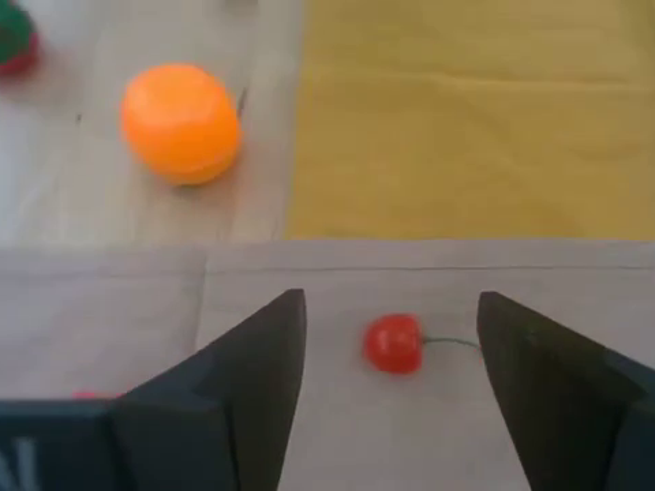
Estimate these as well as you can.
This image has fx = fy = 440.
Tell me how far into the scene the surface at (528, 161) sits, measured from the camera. 22.3cm or so.
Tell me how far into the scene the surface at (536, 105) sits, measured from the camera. 23.5cm or so.
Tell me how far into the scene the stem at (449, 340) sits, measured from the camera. 20.0cm or so.
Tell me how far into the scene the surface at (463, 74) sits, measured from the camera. 24.5cm or so.
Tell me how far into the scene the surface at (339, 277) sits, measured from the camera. 20.7cm or so.
